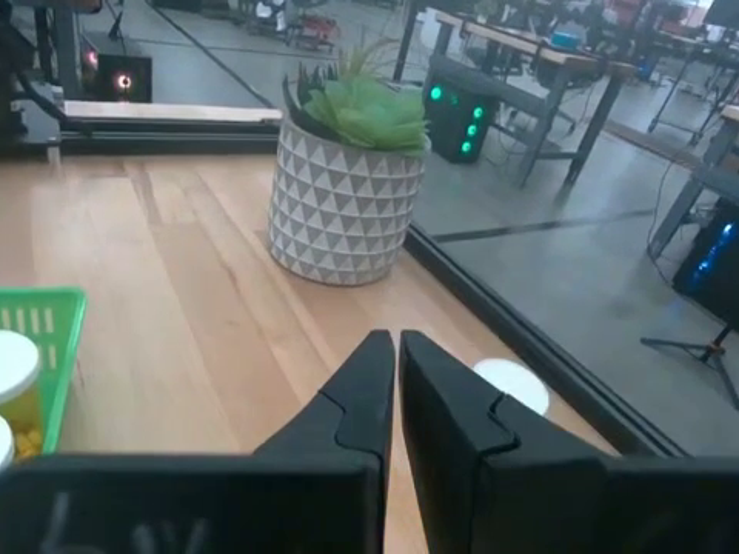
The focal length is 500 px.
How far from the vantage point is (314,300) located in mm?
421

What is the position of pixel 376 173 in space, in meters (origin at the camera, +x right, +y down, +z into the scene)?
(0.005, -0.082, 0.394)

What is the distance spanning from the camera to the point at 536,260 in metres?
2.700

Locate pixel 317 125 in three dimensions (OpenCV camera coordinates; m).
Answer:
(-0.041, -0.119, 0.389)

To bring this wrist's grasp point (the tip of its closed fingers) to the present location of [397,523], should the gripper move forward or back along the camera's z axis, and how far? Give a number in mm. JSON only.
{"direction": "forward", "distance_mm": 164}

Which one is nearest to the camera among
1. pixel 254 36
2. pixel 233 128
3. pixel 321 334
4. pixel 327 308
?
pixel 321 334

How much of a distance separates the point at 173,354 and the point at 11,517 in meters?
0.322

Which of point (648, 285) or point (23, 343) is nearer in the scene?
point (23, 343)

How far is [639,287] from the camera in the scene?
2.709 meters

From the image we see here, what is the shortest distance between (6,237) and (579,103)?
13.151ft

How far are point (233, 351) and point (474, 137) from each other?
3.379 meters

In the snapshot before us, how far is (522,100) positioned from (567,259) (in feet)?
4.063

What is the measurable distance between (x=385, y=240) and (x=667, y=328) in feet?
8.036

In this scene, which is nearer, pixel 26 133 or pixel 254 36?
pixel 26 133

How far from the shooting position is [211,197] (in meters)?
0.532

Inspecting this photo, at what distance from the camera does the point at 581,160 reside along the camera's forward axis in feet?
12.971

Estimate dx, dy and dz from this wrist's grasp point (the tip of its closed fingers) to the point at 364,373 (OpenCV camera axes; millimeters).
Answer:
(-7, -2, -27)

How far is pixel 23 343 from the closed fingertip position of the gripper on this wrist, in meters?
0.209

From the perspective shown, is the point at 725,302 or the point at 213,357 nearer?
the point at 213,357

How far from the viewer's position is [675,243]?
3.069 metres

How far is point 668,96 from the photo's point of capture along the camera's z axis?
3544 millimetres

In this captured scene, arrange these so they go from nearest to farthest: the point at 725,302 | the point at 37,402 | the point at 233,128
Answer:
the point at 37,402, the point at 233,128, the point at 725,302

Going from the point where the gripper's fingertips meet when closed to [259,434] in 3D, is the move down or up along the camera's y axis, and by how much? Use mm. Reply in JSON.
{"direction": "down", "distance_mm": 77}

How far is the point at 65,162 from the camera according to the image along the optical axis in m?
0.528

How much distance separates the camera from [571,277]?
2622 millimetres

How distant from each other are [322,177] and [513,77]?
136.65 inches

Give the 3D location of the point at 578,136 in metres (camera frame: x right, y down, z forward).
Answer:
(1.580, -1.070, 3.838)
